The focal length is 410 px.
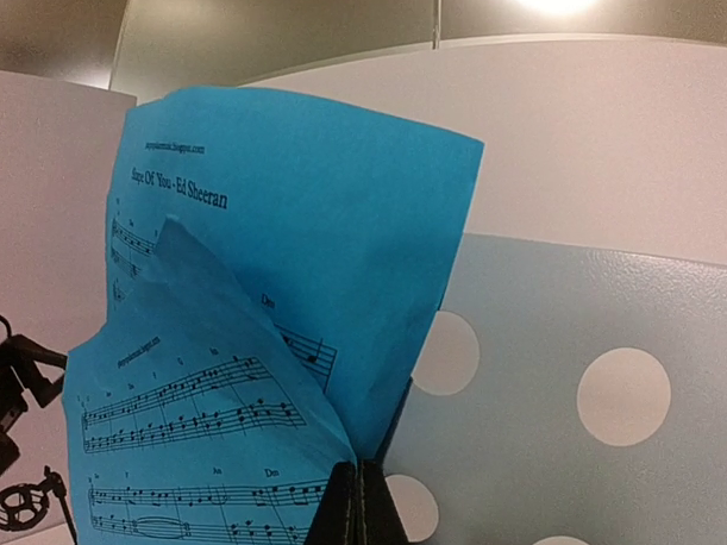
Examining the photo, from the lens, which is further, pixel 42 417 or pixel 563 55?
pixel 42 417

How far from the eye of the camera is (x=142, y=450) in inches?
5.82

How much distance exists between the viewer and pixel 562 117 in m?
0.362

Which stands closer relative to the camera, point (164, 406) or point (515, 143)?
point (164, 406)

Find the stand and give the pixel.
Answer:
(20, 506)

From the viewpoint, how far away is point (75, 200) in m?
0.665

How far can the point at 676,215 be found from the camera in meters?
0.310

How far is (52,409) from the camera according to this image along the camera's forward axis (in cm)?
65.8

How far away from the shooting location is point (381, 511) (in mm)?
70

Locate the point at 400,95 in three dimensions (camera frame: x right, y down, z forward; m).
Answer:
(0.044, -0.209, 0.453)

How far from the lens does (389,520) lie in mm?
67

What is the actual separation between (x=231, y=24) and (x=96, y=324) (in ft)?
2.192

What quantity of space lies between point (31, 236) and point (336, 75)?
0.626 meters

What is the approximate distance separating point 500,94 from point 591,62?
10.8 centimetres

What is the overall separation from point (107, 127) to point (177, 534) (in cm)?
83.6

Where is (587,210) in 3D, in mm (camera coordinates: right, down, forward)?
(220, -61, 358)

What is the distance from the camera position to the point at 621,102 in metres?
0.328

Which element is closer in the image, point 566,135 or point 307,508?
point 307,508
